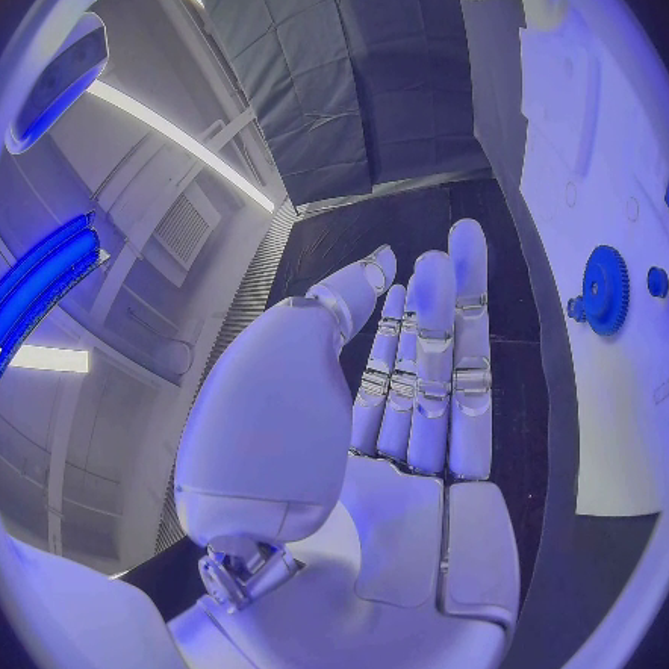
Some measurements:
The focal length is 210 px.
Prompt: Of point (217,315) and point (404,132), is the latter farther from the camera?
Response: Nope

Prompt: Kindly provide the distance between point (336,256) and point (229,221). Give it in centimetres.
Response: 147.2

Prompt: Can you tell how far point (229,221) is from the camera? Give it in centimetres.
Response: 186.6

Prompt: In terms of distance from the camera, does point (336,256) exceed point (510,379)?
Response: Yep

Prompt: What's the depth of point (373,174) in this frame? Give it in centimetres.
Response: 106.9

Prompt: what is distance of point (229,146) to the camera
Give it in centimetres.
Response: 175.8

